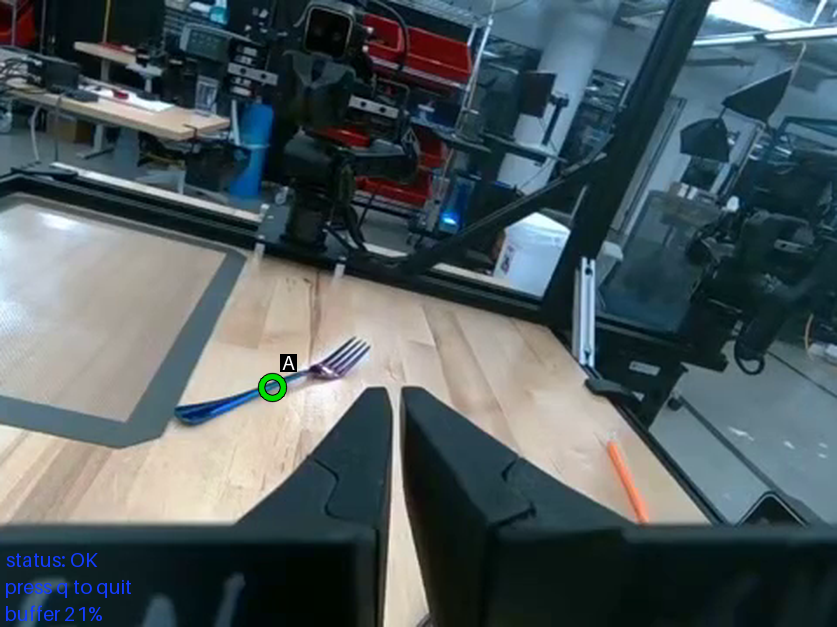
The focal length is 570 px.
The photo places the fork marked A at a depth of 44.4 centimetres.
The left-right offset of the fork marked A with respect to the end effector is 6.9 centimetres to the left.
